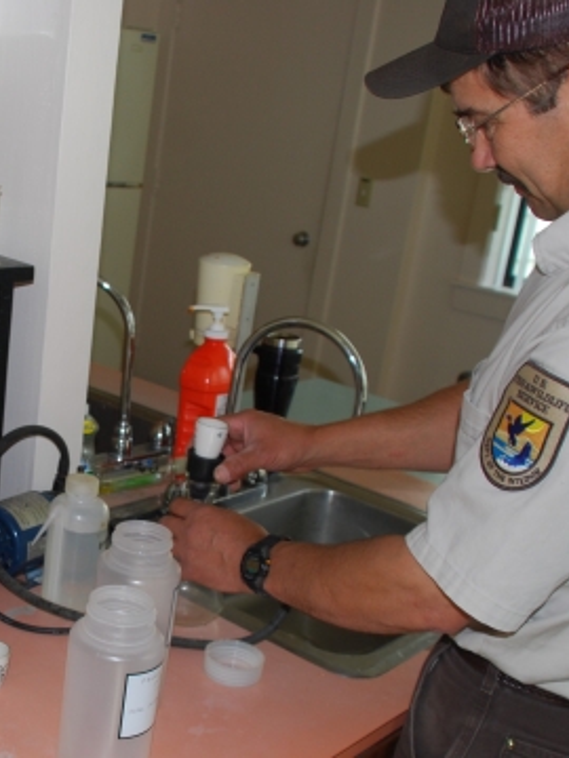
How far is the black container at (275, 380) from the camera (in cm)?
194.1
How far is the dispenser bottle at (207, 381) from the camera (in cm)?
169.2
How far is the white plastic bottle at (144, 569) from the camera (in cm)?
112.5
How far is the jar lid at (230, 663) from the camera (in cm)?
121.0
